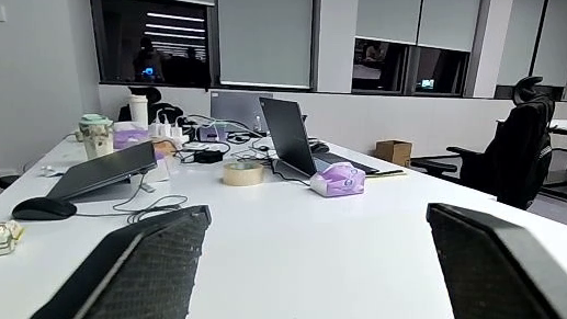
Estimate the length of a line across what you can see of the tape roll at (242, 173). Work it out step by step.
Actual size ≈ 10.9 cm
Edges: (223, 173), (263, 173)
Size in the image = 263 - 223 = 40 px
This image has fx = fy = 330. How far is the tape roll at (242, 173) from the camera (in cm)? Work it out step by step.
Depth = focal length * actual size / size in the image = 330 * 10.9 / 40 = 89.9 cm
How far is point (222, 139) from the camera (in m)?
1.47
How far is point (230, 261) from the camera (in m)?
0.51
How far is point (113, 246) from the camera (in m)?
0.07
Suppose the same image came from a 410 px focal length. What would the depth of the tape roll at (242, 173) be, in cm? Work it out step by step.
Depth = focal length * actual size / size in the image = 410 * 10.9 / 40 = 111.7 cm
